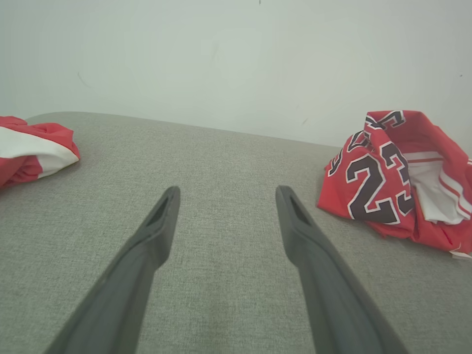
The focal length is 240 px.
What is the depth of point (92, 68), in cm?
56.2
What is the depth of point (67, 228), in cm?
21.0
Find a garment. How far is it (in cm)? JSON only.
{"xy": [404, 182], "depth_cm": 24.1}
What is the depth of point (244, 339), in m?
0.166
